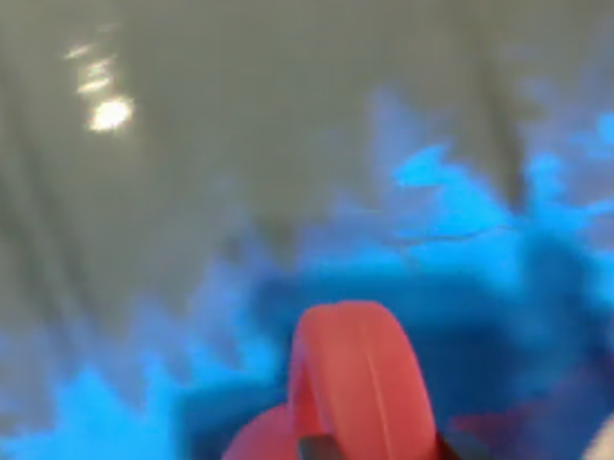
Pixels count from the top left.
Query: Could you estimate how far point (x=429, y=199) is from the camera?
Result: Relative to the camera, point (x=429, y=199) sits at a depth of 46 centimeters.
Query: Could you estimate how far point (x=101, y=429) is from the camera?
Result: Relative to the camera, point (x=101, y=429) sits at a depth of 45 centimeters.
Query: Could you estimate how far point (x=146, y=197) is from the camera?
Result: Relative to the camera, point (x=146, y=197) sits at a depth of 44 centimeters.
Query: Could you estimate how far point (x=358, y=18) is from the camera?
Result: Relative to the camera, point (x=358, y=18) sits at a depth of 45 centimeters.
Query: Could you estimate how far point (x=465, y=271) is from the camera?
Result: Relative to the camera, point (x=465, y=271) sits at a depth of 47 centimeters.
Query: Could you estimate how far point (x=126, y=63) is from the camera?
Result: Relative to the camera, point (x=126, y=63) sits at a depth of 44 centimeters.
